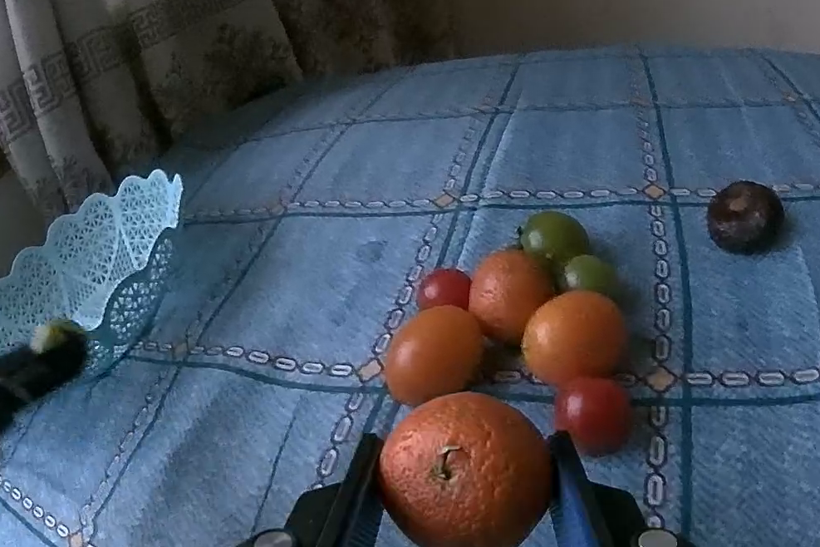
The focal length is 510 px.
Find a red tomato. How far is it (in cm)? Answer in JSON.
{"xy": [592, 411], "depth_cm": 16.7}
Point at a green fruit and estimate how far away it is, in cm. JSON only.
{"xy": [587, 272], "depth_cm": 21.0}
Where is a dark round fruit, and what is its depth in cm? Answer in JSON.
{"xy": [744, 219], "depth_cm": 21.8}
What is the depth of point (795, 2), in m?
0.782
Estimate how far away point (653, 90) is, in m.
0.375
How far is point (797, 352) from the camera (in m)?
0.182
